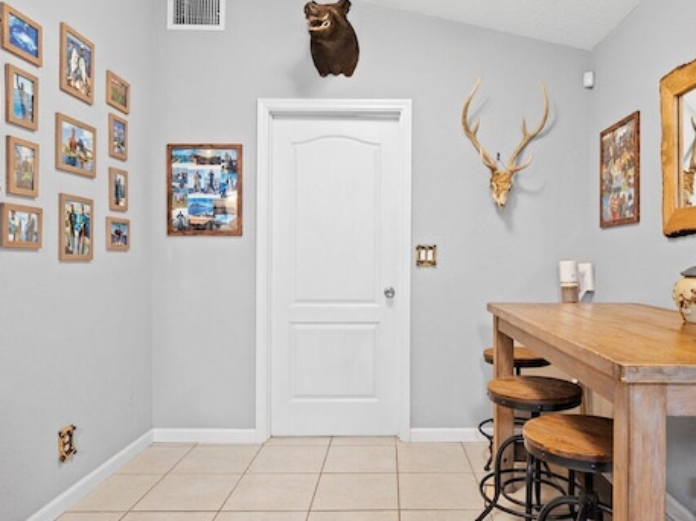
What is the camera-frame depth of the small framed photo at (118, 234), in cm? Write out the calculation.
Edges: (118, 217), (118, 251)
True span across the view: about 18.8 cm
Span in the image = 251 - 217 = 34 px
Focal length: about 530 px
Depth = focal length * true span / span in the image = 530 * 18.8 / 34 = 293.1 cm
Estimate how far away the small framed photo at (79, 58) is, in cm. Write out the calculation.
Edges: (60, 23), (91, 104)
True span across the view: about 41.1 cm
Span in the image = sqrt((91 - 60)^2 + (104 - 23)^2) = 87 px
Depth = focal length * true span / span in the image = 530 * 41.1 / 87 = 250.4 cm
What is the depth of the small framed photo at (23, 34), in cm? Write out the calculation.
Edges: (0, 3), (41, 66)
True span across the view: about 30.1 cm
Span in the image = sqrt((41 - 0)^2 + (66 - 3)^2) = 75 px
Depth = focal length * true span / span in the image = 530 * 30.1 / 75 = 212.7 cm
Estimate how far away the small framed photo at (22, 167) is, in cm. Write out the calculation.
Edges: (22, 139), (21, 197)
True span across the view: about 23.2 cm
Span in the image = sqrt((22 - 21)^2 + (197 - 139)^2) = 58 px
Depth = focal length * true span / span in the image = 530 * 23.2 / 58 = 212.0 cm
